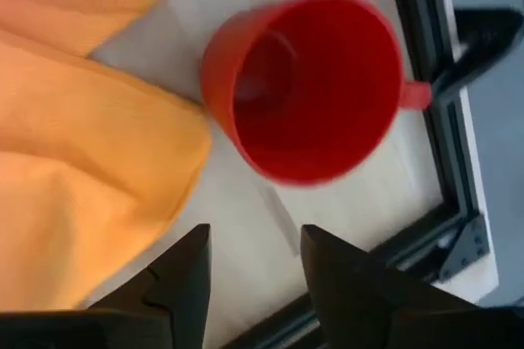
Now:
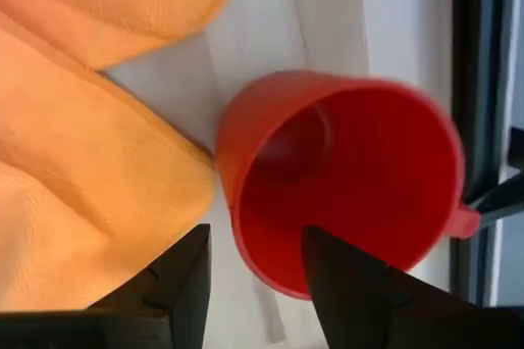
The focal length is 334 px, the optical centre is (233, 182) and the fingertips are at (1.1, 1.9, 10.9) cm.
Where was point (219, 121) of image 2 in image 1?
[199, 72]
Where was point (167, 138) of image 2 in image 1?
[159, 99]
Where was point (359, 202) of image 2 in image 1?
[334, 106]
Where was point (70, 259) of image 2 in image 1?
[111, 223]
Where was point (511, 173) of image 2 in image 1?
[462, 50]
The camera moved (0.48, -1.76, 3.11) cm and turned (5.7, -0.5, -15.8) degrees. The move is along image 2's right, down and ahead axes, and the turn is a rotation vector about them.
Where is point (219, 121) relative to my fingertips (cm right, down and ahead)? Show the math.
Same point in image 1: (199, 72)
Lens distortion: small, but the shift is too small to rely on once the turn is undone
Estimated depth ≈ 18.4 cm
Right of the camera = (x − centre x) × depth ÷ focal length = (219 − 233) × 18.4 ÷ 334 = -0.8 cm
Down from the camera = (y − centre y) × depth ÷ focal length = (121 − 182) × 18.4 ÷ 334 = -3.4 cm
From the fingertips = (right, down, depth) − fingertips = (-0.8, -3.4, 18.4) − (1.1, 1.9, 10.9) = (-1.9, -5.3, 7.5) cm
Between the fingers? no
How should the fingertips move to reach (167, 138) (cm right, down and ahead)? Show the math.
Same point in image 1: (159, 99)
Lens distortion: small
Without the rotation = (159, 99) rotated by (-5.7, 0.5, 15.8) degrees = (184, 117)
Parallax in y = 117 − 138 = -21 px
Pixels from centre = 117 − 182 = -65 px
Depth = (focal length × move down − pixels from centre × move ahead) ÷ parallax = (334 × (-1.76) − (-65) × 3.11) ÷ (-21) = (-587.84 − (-202.15)) ÷ (-21) = -385.69 ÷ (-21) = 18.4 cm
Right of the camera = (x − centre x) × depth ÷ focal length = (167 − 233) × 18.4 ÷ 334 = -3.6 cm
Down from the camera = (y − centre y) × depth ÷ focal length = (138 − 182) × 18.4 ÷ 334 = -2.4 cm
From the fingertips = (right, down, depth) − fingertips = (-3.6, -2.4, 18.4) − (1.1, 1.9, 10.9) = (-4.7, -4.3, 7.5) cm
Between the fingers? no
